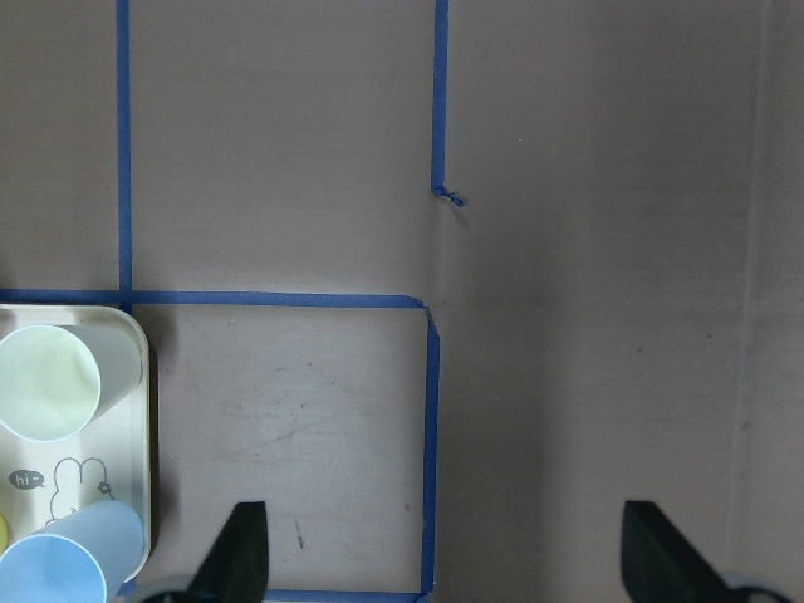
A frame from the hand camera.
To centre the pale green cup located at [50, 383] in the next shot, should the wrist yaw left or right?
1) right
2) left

2)

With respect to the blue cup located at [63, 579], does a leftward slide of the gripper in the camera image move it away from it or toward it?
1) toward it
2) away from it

1)

